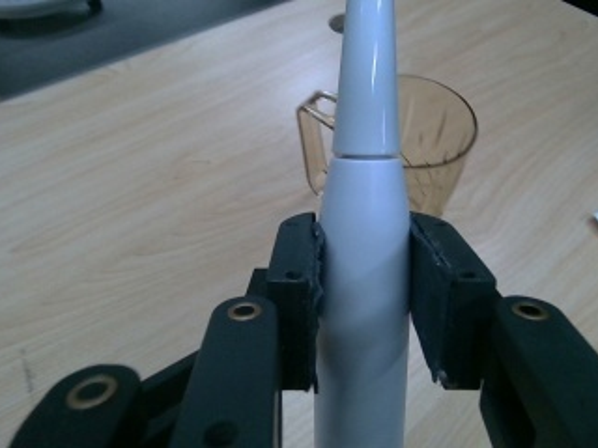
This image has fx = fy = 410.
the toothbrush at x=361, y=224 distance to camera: 9.2 cm
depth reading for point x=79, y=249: 29.8 cm
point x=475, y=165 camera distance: 33.1 cm
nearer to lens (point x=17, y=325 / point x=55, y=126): point x=17, y=325
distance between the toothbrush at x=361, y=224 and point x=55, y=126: 37.7 cm
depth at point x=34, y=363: 25.2 cm
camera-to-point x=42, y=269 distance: 28.9 cm
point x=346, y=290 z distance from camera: 9.3 cm
